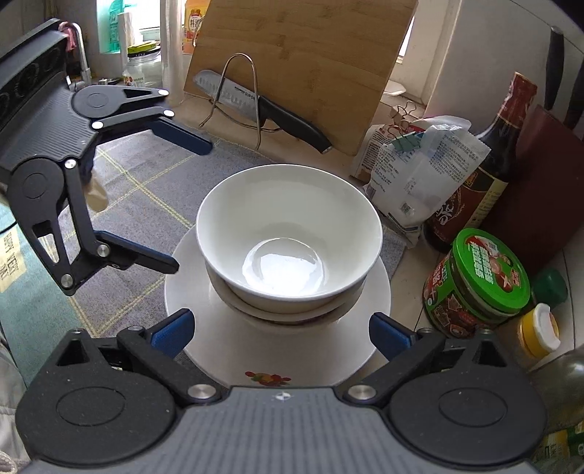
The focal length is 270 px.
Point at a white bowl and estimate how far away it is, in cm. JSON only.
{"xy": [284, 232], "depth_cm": 19.5}
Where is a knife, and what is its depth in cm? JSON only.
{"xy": [234, 96], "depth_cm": 37.3}
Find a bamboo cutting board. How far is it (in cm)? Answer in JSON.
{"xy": [325, 58], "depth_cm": 29.0}
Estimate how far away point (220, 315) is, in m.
0.207
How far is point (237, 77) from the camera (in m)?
0.358
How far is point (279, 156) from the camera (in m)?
0.396
